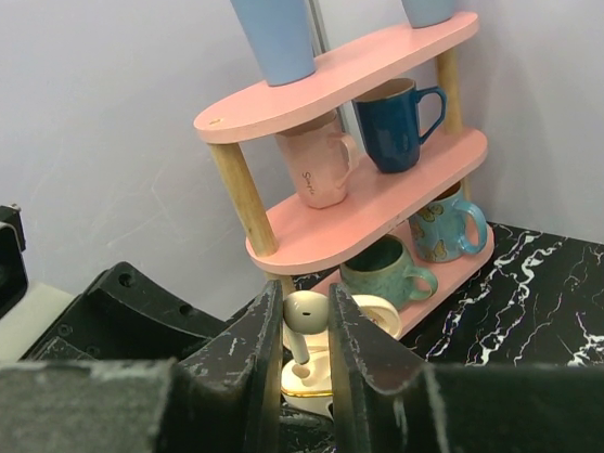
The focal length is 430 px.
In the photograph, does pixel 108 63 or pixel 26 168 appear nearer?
pixel 26 168

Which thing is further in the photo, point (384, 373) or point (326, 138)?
point (326, 138)

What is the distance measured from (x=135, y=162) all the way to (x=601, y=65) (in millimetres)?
633

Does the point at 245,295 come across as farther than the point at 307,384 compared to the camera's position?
Yes

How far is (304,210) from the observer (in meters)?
0.579

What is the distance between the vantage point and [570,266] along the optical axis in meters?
0.614

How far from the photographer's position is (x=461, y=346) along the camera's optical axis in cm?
55.2

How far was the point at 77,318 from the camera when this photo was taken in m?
0.188

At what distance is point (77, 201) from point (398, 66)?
457 mm

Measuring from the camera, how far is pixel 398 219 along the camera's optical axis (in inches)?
19.98

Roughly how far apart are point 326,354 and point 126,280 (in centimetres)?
10.2

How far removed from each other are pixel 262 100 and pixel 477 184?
1.474 ft

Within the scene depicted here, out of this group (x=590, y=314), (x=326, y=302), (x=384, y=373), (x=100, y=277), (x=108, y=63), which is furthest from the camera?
(x=108, y=63)

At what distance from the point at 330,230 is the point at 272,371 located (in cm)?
40.8

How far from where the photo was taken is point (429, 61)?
2.047 ft

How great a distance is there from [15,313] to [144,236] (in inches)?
19.54

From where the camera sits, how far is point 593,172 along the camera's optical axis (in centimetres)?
58.7

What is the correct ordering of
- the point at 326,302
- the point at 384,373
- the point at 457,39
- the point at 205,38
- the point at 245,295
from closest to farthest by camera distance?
1. the point at 384,373
2. the point at 326,302
3. the point at 457,39
4. the point at 205,38
5. the point at 245,295

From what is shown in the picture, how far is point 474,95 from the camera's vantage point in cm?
65.0

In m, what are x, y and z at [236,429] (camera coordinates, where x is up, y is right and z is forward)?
(-0.032, -0.010, 0.065)

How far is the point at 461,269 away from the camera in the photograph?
24.93 inches

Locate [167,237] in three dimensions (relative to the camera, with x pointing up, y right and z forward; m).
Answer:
(-0.019, -0.216, 0.688)

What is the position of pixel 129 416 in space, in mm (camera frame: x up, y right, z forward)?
(-16, -15, 36)
